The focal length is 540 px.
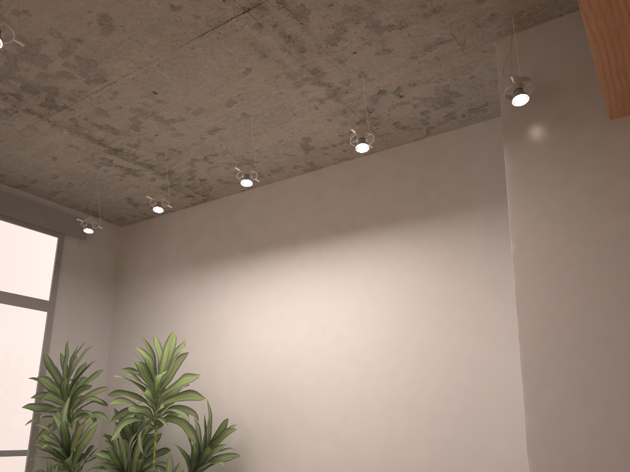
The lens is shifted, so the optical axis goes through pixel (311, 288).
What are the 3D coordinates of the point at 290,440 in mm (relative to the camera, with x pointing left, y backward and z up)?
(144, -3815, -1071)

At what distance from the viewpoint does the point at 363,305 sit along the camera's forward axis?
3.72m

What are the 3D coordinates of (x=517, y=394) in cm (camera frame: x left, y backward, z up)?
(-115, -303, -59)

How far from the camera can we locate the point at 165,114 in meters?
3.49

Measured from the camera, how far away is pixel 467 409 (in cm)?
317

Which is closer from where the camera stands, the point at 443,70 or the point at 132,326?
the point at 443,70

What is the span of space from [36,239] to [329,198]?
264 centimetres

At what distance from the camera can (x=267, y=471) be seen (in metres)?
3.87

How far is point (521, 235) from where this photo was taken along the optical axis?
2.49 m

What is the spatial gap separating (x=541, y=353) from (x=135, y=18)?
2479 millimetres

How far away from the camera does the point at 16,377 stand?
4.47 metres

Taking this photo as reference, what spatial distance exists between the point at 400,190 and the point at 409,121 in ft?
1.53

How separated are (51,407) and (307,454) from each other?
2089mm

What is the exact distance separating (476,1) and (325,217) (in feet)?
6.11

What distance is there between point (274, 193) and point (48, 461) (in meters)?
2.67

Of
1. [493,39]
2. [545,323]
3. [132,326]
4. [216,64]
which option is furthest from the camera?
[132,326]

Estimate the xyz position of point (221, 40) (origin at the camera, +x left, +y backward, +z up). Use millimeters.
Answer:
(461, -2810, 1287)

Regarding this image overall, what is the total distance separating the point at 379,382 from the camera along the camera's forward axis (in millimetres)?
3524

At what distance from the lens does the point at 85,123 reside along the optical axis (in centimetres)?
362

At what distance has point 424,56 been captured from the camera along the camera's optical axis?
290 cm

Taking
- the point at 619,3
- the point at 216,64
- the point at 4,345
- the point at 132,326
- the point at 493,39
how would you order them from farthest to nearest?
the point at 132,326
the point at 4,345
the point at 216,64
the point at 493,39
the point at 619,3

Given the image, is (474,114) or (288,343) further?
(288,343)

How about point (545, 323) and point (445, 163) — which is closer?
point (545, 323)
